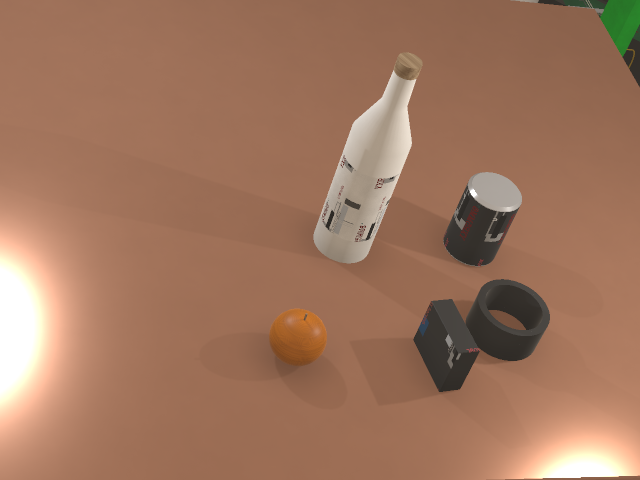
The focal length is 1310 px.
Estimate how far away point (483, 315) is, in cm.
162.2
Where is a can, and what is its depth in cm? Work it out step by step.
Position in the image: (482, 219)
Opposite edges: (460, 261), (503, 176)
Size in pixels = √((503 − 460)² + (261 − 176)²) = 95 px
True size ≈ 12.7 cm
Distance from the camera = focal length × true size ÷ size in pixels = 1310 × 12.7 ÷ 95 = 175.1 cm
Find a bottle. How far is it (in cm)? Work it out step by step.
Position in the image: (368, 169)
Opposite edges: (345, 146), (401, 167)
Size in pixels = √((401 − 345)² + (167 − 146)²) = 60 px
True size ≈ 7.3 cm
Distance from the camera = focal length × true size ÷ size in pixels = 1310 × 7.3 ÷ 60 = 159.4 cm
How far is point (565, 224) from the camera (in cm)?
186.8
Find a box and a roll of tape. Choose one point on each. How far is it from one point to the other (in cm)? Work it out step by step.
Box: at (446, 345), depth ≈ 155.1 cm
Roll of tape: at (501, 334), depth ≈ 161.5 cm
Offset across the image ≈ 7.4 cm
Depth offset = 161.5 − 155.1 = 6.4 cm
Distance = √(offset across the image² + depth offset²) = √(7.4² + 6.4²) = 9.8 cm
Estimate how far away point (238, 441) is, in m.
1.446
